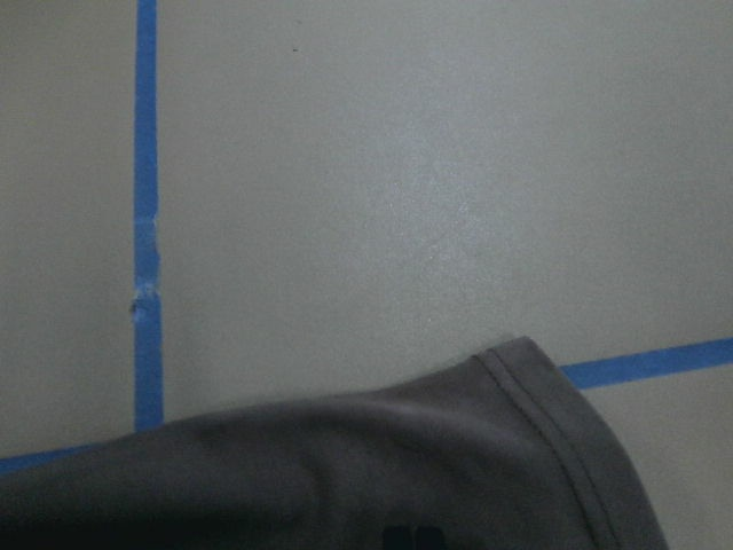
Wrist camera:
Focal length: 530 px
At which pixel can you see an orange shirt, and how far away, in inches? not in the image
Give the pixel coordinates of the shirt. (344,470)
